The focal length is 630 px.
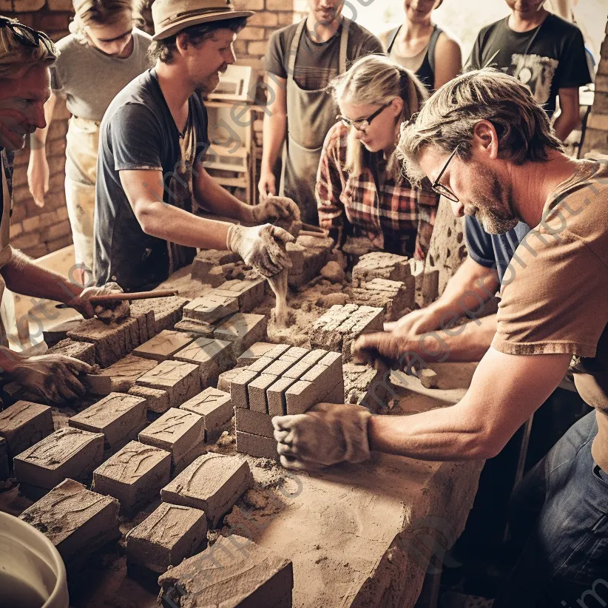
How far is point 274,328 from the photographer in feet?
10.8

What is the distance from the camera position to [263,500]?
217cm

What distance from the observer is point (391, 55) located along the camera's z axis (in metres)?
4.94

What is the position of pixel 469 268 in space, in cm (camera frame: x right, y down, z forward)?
(79, -17, 302)

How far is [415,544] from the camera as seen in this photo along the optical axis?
222cm

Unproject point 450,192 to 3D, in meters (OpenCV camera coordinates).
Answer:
(0.53, -0.40, 2.27)

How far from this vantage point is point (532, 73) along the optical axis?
4.66 meters

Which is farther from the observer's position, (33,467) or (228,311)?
(228,311)

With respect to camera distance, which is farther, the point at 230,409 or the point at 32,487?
the point at 230,409

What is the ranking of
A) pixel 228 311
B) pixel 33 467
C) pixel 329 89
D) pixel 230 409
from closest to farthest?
pixel 33 467
pixel 230 409
pixel 228 311
pixel 329 89

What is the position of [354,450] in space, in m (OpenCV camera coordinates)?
(0.18, 0.52, 2.25)

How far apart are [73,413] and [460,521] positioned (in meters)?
1.78

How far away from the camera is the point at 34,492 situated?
83.8 inches

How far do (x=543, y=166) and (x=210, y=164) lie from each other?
5648 millimetres

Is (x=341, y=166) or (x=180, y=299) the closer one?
(x=180, y=299)

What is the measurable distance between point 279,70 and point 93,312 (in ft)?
9.35

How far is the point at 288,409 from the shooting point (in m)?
2.27

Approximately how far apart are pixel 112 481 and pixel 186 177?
213 cm

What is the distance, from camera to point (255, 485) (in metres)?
2.24

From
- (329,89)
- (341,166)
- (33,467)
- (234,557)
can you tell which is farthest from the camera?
(329,89)

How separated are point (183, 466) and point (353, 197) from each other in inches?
88.7

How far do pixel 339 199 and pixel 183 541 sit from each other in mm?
2735

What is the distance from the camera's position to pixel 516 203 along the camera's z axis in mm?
2119
